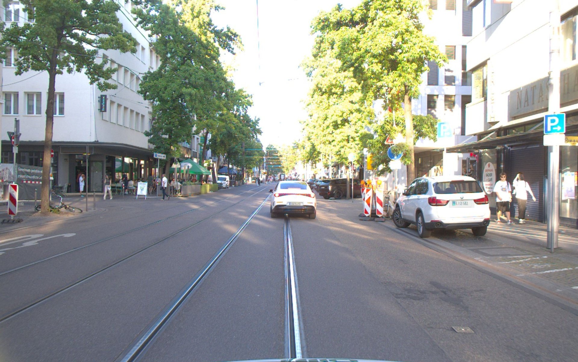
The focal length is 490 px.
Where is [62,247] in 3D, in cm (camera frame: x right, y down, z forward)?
(-510, 146, 1072)

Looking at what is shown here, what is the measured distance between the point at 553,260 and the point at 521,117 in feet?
33.4

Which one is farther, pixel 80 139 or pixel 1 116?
pixel 80 139

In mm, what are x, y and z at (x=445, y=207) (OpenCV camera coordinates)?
(4253, 794, 13628)

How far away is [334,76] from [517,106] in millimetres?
21150

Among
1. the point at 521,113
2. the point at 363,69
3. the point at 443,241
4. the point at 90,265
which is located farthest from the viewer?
the point at 363,69

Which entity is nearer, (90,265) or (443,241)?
(90,265)

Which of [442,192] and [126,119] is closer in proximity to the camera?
[442,192]

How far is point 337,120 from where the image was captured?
132 feet

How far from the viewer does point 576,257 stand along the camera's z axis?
1004 centimetres

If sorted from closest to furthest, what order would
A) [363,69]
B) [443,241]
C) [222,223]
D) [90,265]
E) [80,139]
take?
1. [90,265]
2. [443,241]
3. [222,223]
4. [363,69]
5. [80,139]

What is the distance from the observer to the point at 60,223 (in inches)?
678

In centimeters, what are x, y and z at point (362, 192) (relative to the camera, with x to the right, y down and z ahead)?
(316, 62, 2252)

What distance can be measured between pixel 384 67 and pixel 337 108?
63.4 ft

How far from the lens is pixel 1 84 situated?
23.8m

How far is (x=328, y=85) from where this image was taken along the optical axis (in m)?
39.0

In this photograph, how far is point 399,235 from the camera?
1437 cm

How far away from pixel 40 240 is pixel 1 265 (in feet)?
11.9

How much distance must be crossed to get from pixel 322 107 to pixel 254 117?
3222 cm

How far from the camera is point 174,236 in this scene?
13.1 metres

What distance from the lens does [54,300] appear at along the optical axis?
20.4ft

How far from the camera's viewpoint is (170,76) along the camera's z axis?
38552 millimetres

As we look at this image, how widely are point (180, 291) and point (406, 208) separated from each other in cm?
1104
